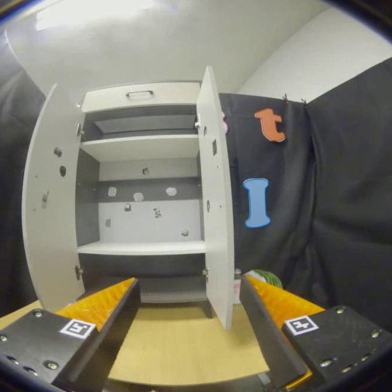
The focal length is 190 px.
Weighing the dark handle at 138,94 against the point at 188,342 for camera distance, the nearer is the point at 188,342.
Between the white shoe cabinet at 140,248 and the point at 251,87, the one lying at greater depth is the point at 251,87.
The point at 301,215 is at a depth of 1100 millimetres.
